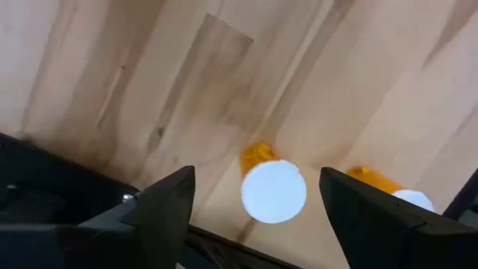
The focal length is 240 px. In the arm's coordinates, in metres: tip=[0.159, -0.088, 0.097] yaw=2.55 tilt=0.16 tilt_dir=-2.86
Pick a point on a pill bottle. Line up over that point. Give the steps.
Pill bottle: pixel (272, 187)
Spot straight below the gripper: (238, 126)
Offset right in the image ≈ 0.020 m
Offset up in the image ≈ -0.036 m
Image right, in the arm's axes = (cos(yaw), sin(yaw)) = (cos(2.55), sin(2.55)) = (-0.830, 0.558)
Image up, in the arm's axes = (-sin(yaw), cos(yaw)) = (-0.558, -0.830)
Move = offset right · image right + offset up · image up = 0.020 · (-0.830, 0.558) + (-0.036) · (-0.558, -0.830) = (0.003, 0.041) m
Goal = tip + move = (0.159, -0.088) + (0.003, 0.041) = (0.162, -0.047) m
Length of the move = √(0.003² + 0.041²) = 0.041 m
Lined up before the move (within 0.02 m)? 0.041 ≥ 0.02, so no
